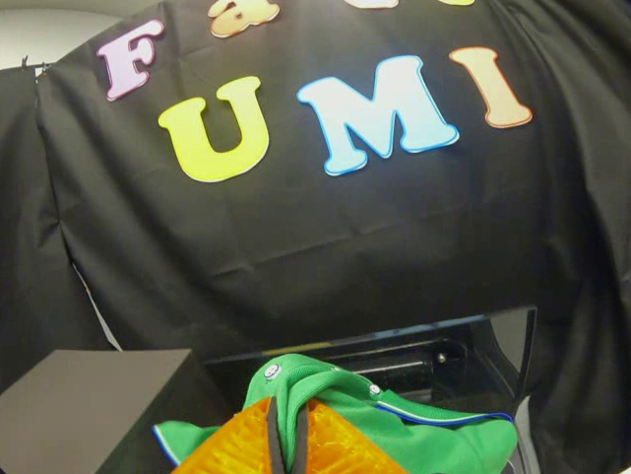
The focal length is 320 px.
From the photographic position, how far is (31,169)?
742mm

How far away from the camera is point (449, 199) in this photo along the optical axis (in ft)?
2.578

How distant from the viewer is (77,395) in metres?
0.276

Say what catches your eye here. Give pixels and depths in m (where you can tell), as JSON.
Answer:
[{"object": "open washing machine", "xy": [443, 357], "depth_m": 0.287}, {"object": "green garment", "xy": [433, 445]}]

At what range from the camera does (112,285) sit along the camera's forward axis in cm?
89.3

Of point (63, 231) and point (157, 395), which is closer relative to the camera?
point (157, 395)

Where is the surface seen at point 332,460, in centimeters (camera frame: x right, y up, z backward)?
(0.7, -7.9, -7.7)

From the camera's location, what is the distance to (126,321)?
3.010ft

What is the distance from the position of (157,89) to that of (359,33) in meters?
0.630

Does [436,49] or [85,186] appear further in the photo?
[85,186]

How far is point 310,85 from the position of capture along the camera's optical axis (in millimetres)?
778

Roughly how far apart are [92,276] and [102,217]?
8.99 inches

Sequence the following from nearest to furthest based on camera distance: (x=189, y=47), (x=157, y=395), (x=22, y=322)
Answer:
(x=157, y=395) → (x=22, y=322) → (x=189, y=47)

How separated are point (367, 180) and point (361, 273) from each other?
27.8 cm

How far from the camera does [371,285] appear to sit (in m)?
0.852

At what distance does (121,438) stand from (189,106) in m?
0.937

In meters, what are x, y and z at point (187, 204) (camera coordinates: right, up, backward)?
(-0.370, 0.116, -0.886)

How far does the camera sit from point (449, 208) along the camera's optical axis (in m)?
0.790
